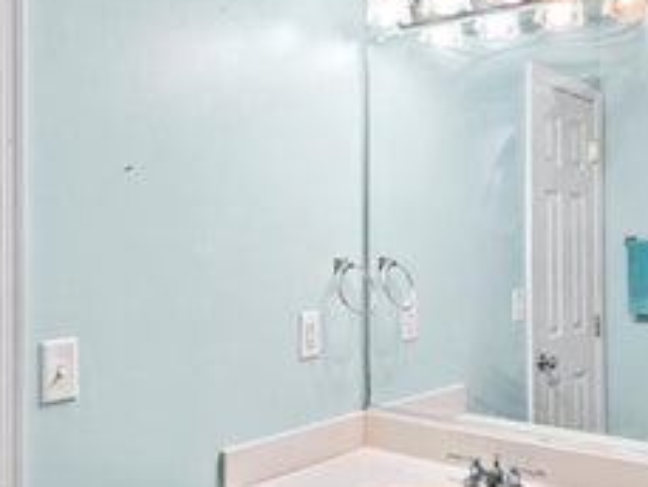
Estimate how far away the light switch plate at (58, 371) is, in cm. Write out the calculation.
Endpoints: (58, 337), (59, 404)
Physical size: about 12.8 cm
Apparent size = sqrt((59 - 58)^2 + (404 - 337)^2) = 67 px
Focal length: about 840 px
Distance = focal length * physical size / apparent size = 840 * 12.8 / 67 = 160.5 cm
